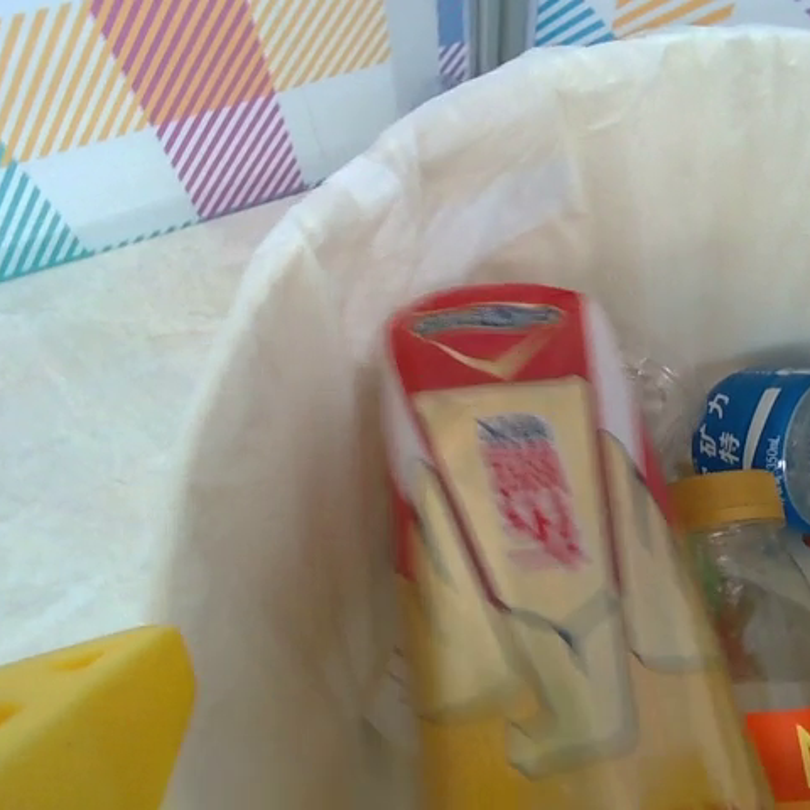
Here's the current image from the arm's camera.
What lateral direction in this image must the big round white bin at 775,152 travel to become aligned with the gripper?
left
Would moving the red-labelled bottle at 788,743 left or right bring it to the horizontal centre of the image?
left
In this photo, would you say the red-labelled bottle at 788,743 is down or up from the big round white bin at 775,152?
down
